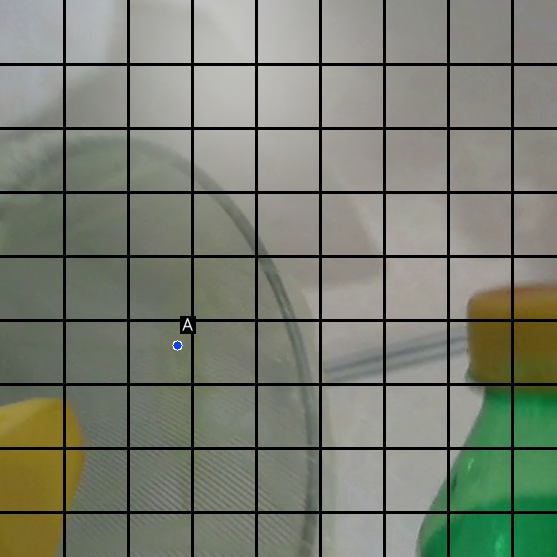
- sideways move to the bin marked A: left 0.140 metres
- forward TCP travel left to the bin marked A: 0.255 metres
